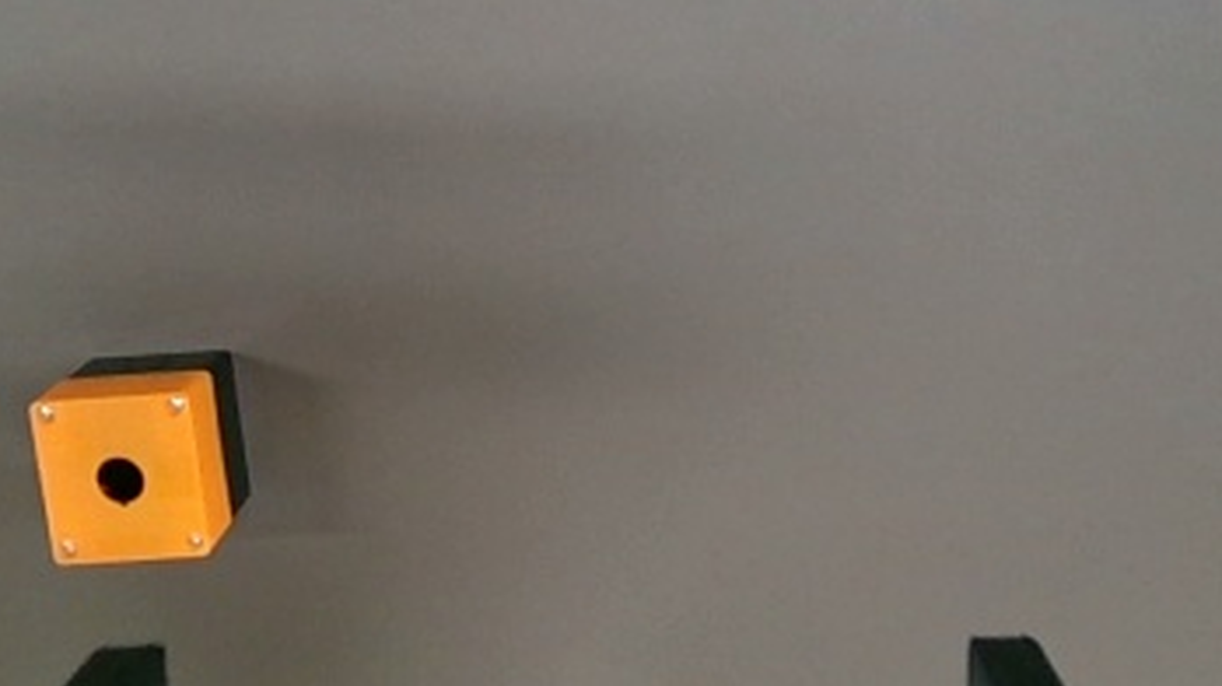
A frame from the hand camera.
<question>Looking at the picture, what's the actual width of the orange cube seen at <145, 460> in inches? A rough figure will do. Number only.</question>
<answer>4</answer>
